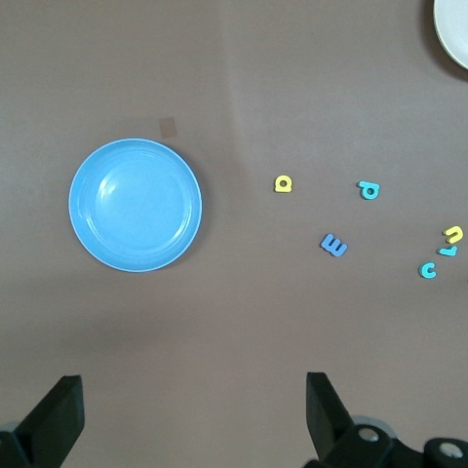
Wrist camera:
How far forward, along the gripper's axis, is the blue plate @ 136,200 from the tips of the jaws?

42.4 centimeters

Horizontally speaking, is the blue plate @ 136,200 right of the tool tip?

no

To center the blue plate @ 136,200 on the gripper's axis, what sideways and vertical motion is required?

left 12.0 centimeters, up 8.3 centimeters

